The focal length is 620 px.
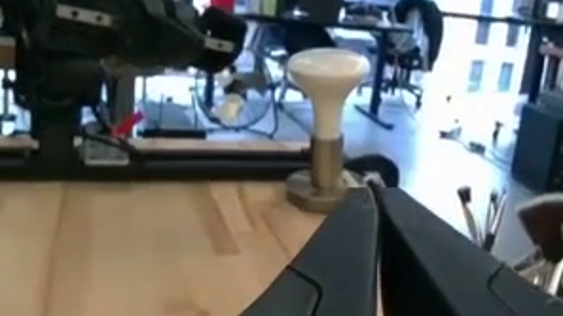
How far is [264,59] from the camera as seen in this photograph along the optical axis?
4.42 meters

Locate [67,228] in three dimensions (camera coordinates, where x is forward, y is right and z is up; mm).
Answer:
(621, -206, -67)

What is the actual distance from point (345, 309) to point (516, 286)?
0.02 meters

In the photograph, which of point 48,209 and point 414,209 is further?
point 48,209

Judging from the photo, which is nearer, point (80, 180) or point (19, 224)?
point (19, 224)

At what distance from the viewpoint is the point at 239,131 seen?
4.01 m

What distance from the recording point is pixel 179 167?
0.78 m

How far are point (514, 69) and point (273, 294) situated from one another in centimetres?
548.5

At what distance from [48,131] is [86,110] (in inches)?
3.43

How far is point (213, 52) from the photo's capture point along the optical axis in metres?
0.59

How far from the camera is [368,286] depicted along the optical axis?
0.07 m

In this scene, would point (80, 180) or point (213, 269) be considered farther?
point (80, 180)

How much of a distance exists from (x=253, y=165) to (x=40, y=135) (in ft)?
0.83

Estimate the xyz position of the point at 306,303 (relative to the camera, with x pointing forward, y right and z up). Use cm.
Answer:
(6.7, 0.3, -1.5)

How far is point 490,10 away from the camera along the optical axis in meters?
5.06

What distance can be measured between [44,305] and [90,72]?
30.9 centimetres

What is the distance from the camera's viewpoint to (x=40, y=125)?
726 mm

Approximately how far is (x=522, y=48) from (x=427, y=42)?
2.671 feet

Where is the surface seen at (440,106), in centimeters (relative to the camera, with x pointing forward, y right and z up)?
(505.9, 133.6, 43.0)

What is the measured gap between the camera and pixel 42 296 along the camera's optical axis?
1.638 feet

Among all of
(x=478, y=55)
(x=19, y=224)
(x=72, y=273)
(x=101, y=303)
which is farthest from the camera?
(x=478, y=55)

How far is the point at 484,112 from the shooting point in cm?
475.6

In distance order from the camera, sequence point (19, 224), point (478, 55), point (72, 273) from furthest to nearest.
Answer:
point (478, 55) → point (19, 224) → point (72, 273)
